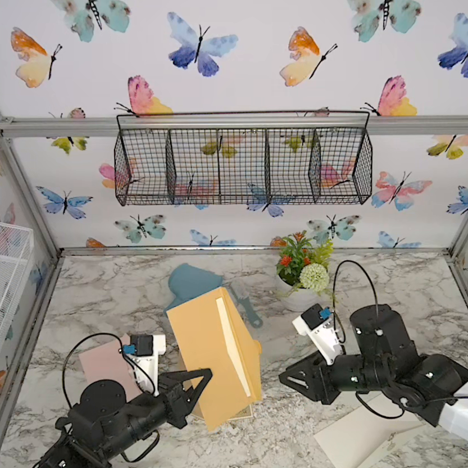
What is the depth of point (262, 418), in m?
0.925
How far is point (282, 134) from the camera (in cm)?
94.4
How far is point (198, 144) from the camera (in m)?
0.972
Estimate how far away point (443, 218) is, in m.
1.179
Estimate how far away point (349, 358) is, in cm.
65.2
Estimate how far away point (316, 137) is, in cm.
95.5
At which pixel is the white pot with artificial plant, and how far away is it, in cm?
(303, 277), 96.6 cm
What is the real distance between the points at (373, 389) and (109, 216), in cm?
86.7
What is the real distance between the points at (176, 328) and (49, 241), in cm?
73.2
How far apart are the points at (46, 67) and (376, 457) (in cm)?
103.9
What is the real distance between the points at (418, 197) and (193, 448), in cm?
85.6
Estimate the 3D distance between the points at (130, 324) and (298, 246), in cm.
46.2
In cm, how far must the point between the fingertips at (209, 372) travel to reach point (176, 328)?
10.0
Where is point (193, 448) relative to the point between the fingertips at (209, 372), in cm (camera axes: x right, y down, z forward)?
-4.3, 18.9, 17.4
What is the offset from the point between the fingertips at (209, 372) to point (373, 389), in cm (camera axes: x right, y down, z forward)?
24.9, 1.0, -7.7
